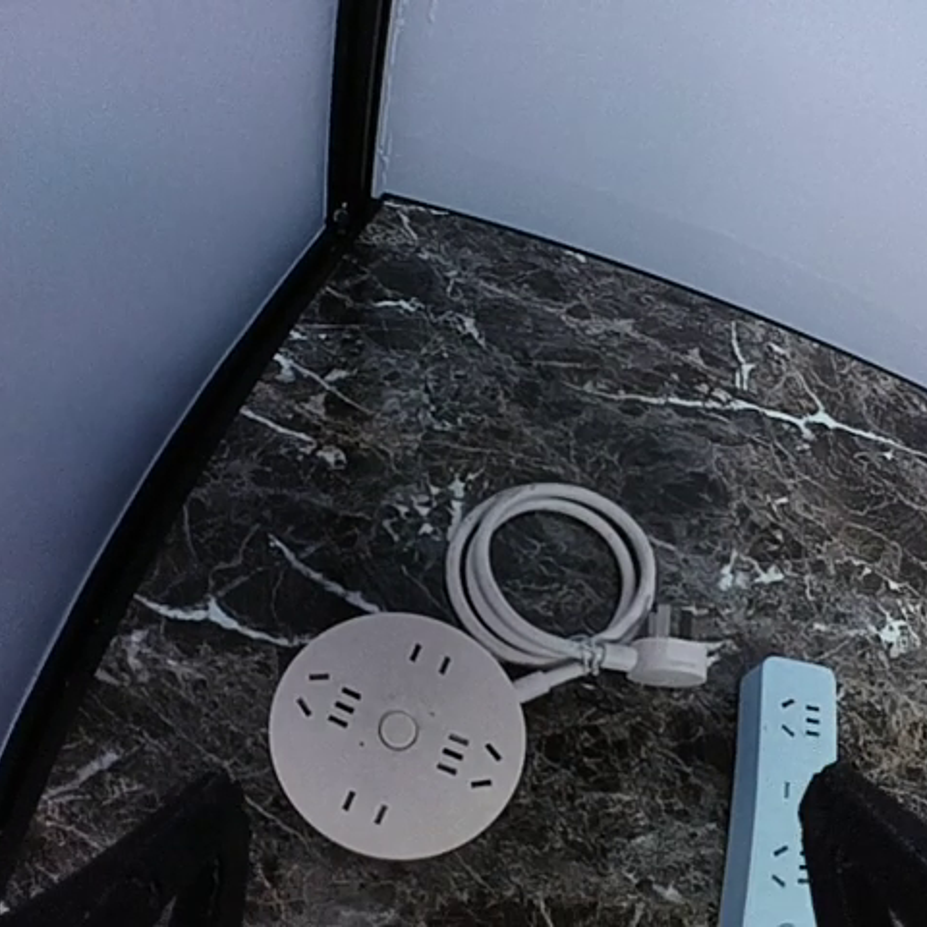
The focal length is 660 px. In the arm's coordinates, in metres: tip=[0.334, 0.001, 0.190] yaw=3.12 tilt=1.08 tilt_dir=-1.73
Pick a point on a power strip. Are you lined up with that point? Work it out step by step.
Power strip: at (786, 732)
Going straight down, the gripper lands at: (432, 861)
Offset right in the picture ~ 0.157 m
Offset up in the picture ~ 0.052 m
Picture right, in the arm's axes = (cos(yaw), sin(yaw)) = (cos(3.12), sin(3.12)) = (-1.000, 0.022)
Picture up, in the arm's axes = (-sin(yaw), cos(yaw)) = (-0.022, -1.000)
Move = offset right * picture right + offset up * picture up = 0.157 * (-1.000, 0.022) + 0.052 * (-0.022, -1.000) = (-0.158, -0.049) m
New position = tip + move = (0.334, 0.001) + (-0.158, -0.049) = (0.176, -0.048) m
Length of the move = sqrt((-0.158)**2 + (-0.049)**2) = 0.165 m
Lined up (within 0.02 m)? 0.165 >= 0.02, so no
